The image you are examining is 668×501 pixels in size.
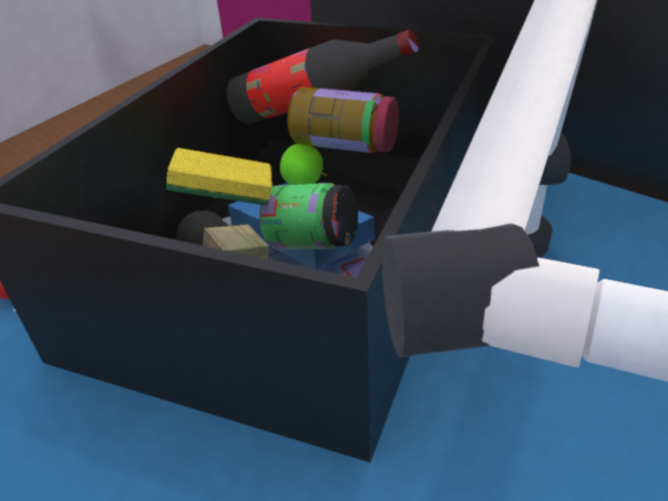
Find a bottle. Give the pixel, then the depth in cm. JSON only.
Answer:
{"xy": [311, 72], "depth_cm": 82.5}

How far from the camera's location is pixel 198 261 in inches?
18.73

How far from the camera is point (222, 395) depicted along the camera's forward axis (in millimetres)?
585

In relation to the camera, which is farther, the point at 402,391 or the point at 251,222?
the point at 251,222

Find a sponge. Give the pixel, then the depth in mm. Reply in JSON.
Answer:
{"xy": [220, 177], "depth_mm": 615}

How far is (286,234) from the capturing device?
65.3 centimetres

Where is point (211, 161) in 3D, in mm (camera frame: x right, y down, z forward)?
(-136, -98, 649)

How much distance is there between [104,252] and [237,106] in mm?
453

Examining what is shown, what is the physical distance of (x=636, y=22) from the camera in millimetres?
819

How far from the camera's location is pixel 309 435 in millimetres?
571

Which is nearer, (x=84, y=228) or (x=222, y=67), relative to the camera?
(x=84, y=228)

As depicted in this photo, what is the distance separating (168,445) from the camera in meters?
0.59

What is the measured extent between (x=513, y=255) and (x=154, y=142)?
23.74 inches

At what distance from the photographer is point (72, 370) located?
0.67 meters

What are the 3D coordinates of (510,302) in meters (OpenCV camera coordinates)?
(0.088, 0.026, 0.289)

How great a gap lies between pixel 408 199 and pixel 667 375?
286 millimetres

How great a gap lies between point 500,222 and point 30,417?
54.7cm

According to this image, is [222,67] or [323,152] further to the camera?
[323,152]

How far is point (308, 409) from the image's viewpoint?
1.784 ft

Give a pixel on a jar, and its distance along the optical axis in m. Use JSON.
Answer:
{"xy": [343, 119], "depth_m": 0.771}
